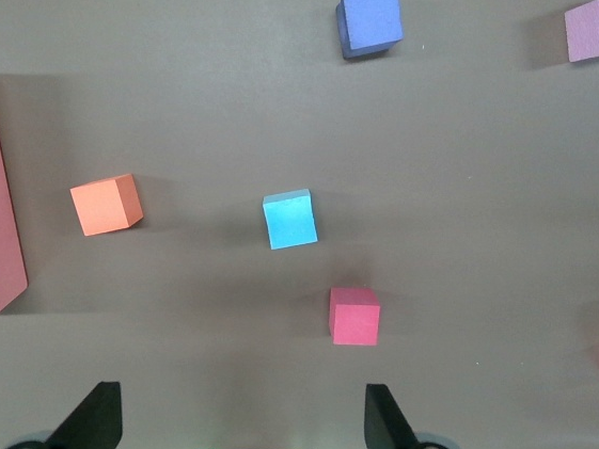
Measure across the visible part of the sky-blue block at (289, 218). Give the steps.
True size ≈ 5.6 cm
Opposite edges: (267, 223), (312, 215)
Size in the image = √((312 - 267)² + (223 - 215)²) = 46 px
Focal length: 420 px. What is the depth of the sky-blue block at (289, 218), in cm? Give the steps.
Depth = focal length · true size / size in the image = 420 · 5.6 / 46 = 51.1 cm
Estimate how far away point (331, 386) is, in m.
0.65
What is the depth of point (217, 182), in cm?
56.3
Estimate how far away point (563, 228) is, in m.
0.57
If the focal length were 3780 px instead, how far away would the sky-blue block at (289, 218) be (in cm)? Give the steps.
Depth = focal length · true size / size in the image = 3780 · 5.6 / 46 = 460.2 cm
